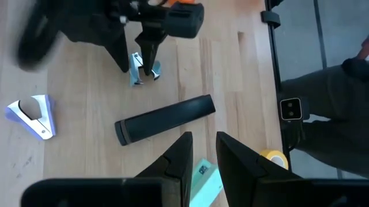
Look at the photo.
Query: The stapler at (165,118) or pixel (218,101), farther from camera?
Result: pixel (218,101)
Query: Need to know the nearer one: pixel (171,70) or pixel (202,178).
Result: pixel (202,178)
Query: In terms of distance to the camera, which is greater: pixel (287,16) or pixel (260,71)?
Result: pixel (287,16)
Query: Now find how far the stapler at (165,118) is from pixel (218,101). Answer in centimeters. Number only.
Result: 13.6
